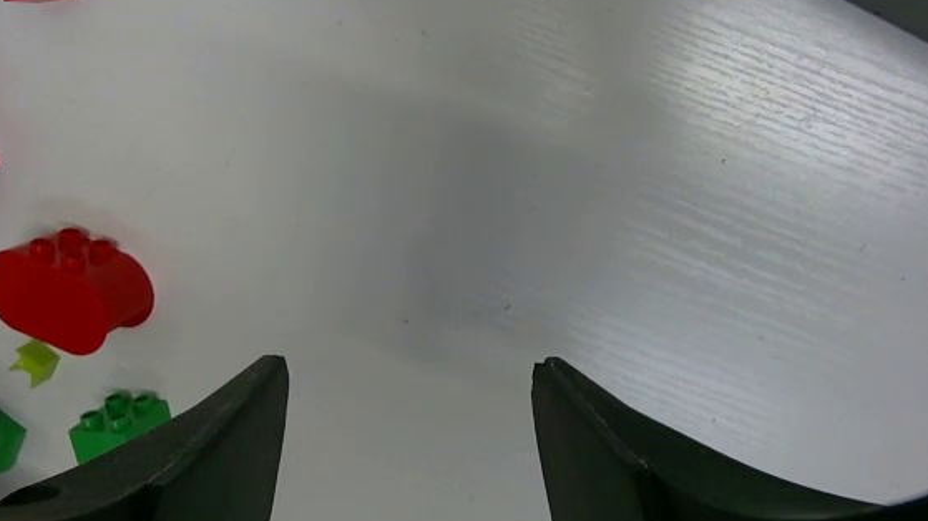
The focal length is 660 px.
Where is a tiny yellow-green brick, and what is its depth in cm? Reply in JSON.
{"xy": [37, 359], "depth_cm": 31.9}
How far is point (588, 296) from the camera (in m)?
0.240
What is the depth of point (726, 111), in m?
0.207
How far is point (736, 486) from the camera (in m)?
0.076
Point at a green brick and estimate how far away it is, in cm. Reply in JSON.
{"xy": [126, 415], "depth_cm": 29.9}
